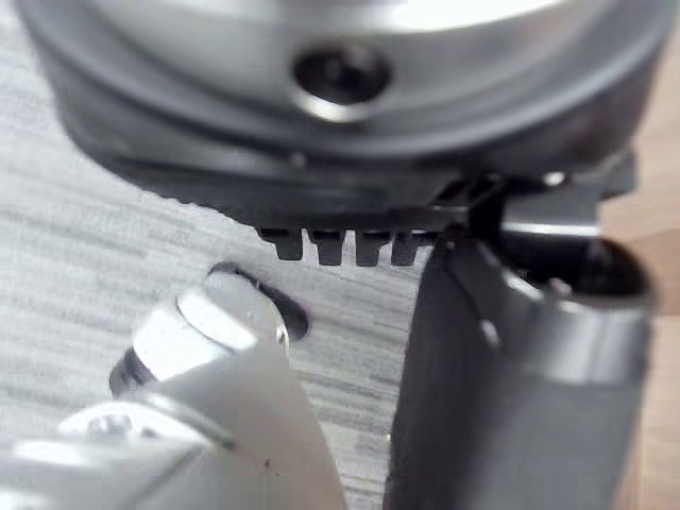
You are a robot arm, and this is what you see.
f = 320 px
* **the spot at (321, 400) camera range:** 59.8 centimetres
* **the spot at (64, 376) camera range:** 49.1 centimetres
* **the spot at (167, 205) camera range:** 54.2 centimetres
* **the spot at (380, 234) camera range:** 9.8 centimetres
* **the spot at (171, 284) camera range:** 53.6 centimetres
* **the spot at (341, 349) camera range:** 61.4 centimetres
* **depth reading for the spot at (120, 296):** 51.6 centimetres
